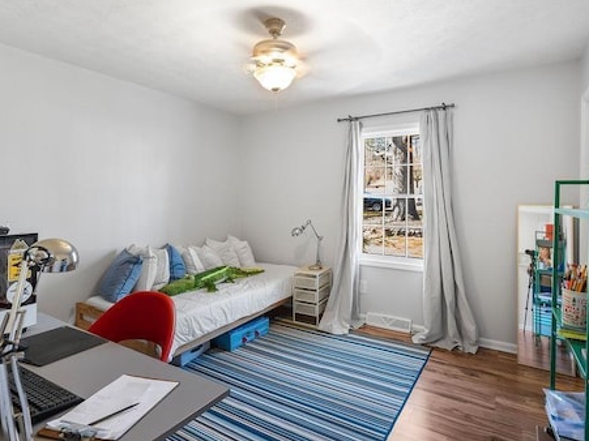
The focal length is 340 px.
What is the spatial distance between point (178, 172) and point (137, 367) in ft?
9.73

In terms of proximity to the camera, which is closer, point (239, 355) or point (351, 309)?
point (239, 355)

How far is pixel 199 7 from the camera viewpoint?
6.69ft

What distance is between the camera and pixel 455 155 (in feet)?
10.8

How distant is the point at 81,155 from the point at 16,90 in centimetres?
65

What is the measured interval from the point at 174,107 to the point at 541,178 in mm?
3779

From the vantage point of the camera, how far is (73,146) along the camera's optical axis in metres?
3.07

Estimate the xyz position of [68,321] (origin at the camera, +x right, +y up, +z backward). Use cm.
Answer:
(-197, -87, -315)

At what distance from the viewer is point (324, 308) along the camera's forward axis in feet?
13.1

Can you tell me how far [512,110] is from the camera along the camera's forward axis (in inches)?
118

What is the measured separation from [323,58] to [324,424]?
2.69m

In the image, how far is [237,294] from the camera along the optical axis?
3296mm

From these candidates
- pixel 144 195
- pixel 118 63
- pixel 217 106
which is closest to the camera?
pixel 118 63

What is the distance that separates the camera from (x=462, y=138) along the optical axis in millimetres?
3226

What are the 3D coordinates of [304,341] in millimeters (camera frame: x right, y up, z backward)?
(115, -1190, -3478)

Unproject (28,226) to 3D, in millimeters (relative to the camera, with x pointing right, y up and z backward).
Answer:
(-2101, -36, -2819)

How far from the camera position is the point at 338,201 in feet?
13.1

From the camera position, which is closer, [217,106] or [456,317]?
[456,317]

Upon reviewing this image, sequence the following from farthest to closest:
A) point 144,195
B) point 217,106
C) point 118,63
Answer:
point 217,106, point 144,195, point 118,63

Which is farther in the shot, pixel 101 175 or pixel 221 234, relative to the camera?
pixel 221 234

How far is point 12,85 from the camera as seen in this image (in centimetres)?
268

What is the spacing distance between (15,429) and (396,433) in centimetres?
205

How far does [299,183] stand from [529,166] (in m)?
2.44
